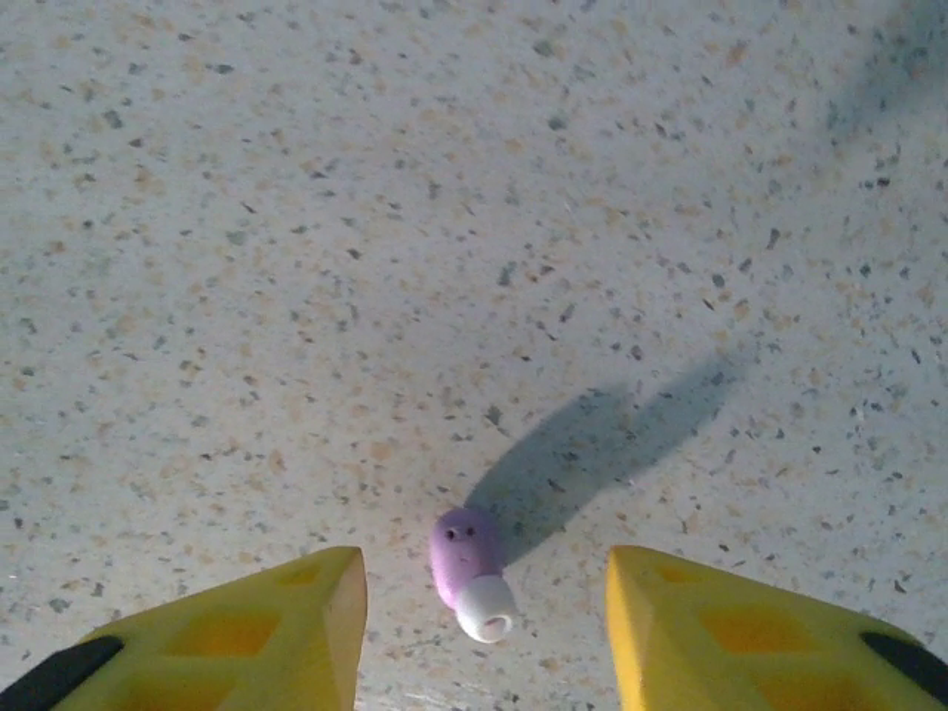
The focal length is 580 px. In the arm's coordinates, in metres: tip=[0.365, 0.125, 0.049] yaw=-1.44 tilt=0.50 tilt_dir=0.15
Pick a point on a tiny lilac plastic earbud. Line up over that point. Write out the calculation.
Tiny lilac plastic earbud: pixel (465, 541)
Going straight down, the gripper lands at: (485, 528)
Error right in the image ≈ -0.004 m
Error up in the image ≈ -0.002 m
Image right, in the arm's axes = (cos(yaw), sin(yaw)) = (cos(-1.44), sin(-1.44)) = (0.130, -0.991)
Image up, in the arm's axes = (-sin(yaw), cos(yaw)) = (0.991, 0.130)
Move = error right × image right + error up × image up = -0.004 × (0.130, -0.991) + (-0.002) × (0.991, 0.130) = (-0.003, 0.004) m
New position = tip + move = (0.365, 0.125) + (-0.003, 0.004) = (0.362, 0.129) m
Length of the move = √((-0.003)² + 0.004²) = 0.005 m
Already lined up (within 0.02 m)? 0.005 < 0.02, so yes
